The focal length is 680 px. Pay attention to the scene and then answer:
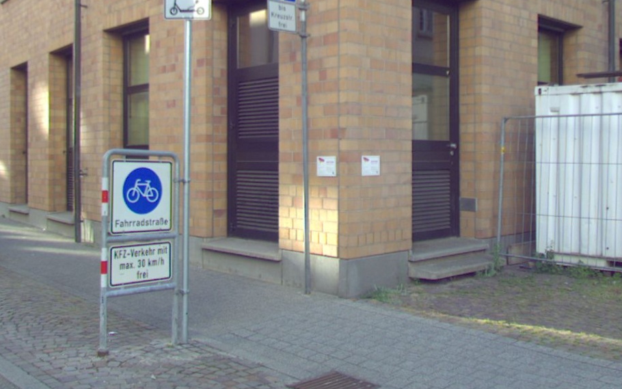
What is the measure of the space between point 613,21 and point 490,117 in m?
3.96

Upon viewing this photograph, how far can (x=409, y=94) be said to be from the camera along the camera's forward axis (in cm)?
785

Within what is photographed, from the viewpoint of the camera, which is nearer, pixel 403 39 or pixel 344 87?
pixel 344 87

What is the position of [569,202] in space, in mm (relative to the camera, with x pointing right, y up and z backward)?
(3303, -91, -8779)

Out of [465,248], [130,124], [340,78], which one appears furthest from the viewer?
[130,124]

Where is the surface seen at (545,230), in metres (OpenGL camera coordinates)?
(3.08, -0.46, -9.02)

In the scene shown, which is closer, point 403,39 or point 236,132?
point 403,39

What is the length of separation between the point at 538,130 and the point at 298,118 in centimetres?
397

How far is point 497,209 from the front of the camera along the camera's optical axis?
9.25m

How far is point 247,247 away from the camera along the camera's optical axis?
866 cm

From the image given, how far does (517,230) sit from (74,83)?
8.08 meters

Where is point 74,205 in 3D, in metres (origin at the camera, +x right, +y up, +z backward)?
(-4.70, -0.21, -13.61)

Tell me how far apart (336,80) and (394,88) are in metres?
0.76

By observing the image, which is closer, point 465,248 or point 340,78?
point 340,78

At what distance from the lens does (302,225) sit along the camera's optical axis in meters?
7.80

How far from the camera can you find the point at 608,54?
11.6 meters

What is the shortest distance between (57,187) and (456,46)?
8.68 metres

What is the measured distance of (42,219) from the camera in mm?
14133

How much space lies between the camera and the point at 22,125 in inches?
636

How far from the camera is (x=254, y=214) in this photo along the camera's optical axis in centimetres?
909

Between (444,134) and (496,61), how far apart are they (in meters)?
1.18

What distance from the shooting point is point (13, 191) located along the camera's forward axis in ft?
52.9

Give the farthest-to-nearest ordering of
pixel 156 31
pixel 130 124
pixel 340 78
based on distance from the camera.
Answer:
1. pixel 130 124
2. pixel 156 31
3. pixel 340 78
